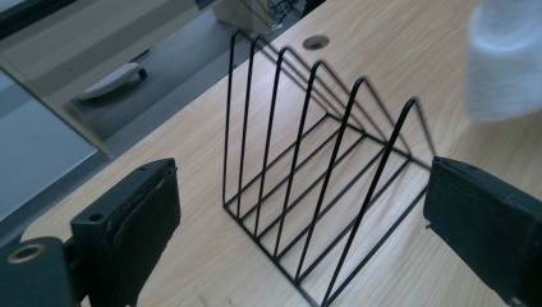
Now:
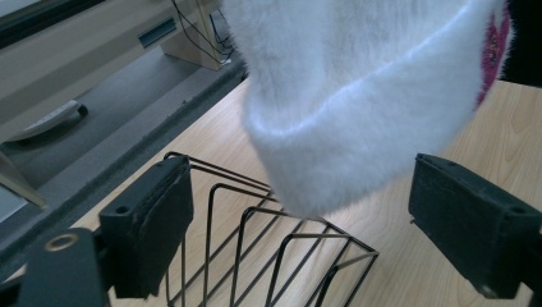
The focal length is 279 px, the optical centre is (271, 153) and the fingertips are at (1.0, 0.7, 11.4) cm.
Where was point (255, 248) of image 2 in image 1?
[308, 164]
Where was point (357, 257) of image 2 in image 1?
[417, 176]
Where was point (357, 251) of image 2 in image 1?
[416, 171]
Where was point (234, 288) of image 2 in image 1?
[288, 195]
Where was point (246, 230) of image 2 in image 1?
[301, 147]
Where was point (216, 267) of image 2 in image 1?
[272, 176]
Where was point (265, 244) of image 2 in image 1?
[318, 161]
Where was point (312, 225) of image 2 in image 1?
[367, 147]
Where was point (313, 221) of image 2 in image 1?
[370, 142]
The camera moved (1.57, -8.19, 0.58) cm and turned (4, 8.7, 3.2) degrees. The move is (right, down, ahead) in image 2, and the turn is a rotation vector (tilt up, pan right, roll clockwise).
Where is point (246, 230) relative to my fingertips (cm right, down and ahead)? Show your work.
Match in image 1: (301, 147)
Lens distortion: small
Corrected for the turn = (301, 147) rotated by (-4, -8.7, -3.2) degrees = (259, 166)
Disparity in y = 166 - 230 = -64 px
Pixels from centre = 166 - 153 = 13 px
Depth = (focal length * move down - pixels from centre * move ahead) / disparity = (279 * (-8.19) - 13 * 0.58) / (-64) = (-2285.01 - 7.54) / (-64) = -2292.55 / (-64) = 35.8 cm
Right of the camera = (x - centre x) * depth / focal length = (246 - 271) * 35.8 / 279 = -3.2 cm
Down from the camera = (y - centre y) * depth / focal length = (230 - 153) * 35.8 / 279 = 9.9 cm
From the fingertips = (right, down, depth) - fingertips = (-3.2, 9.9, 35.8) - (1.0, 0.7, 11.4) = (-4.2, 9.2, 24.4) cm
Between the fingers? no
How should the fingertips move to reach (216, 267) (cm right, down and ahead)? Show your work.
Match in image 1: (272, 176)
Lens distortion: small
Corrected for the turn = (272, 176) rotated by (-4, -8.7, -3.2) degrees = (231, 197)
Disparity in y = 197 - 267 = -70 px
Pixels from centre = 197 - 153 = 44 px
Depth = (focal length * move down - pixels from centre * move ahead) / disparity = (279 * (-8.19) - 44 * 0.58) / (-70) = (-2285.01 - 25.52) / (-70) = -2310.53 / (-70) = 33.0 cm
Right of the camera ≈ -6.5 cm
Down from the camera ≈ 13.7 cm
From the fingertips = (right, down, depth) - fingertips = (-6.5, 13.7, 33.0) - (1.0, 0.7, 11.4) = (-7.5, 13.0, 21.6) cm
Between the fingers? no
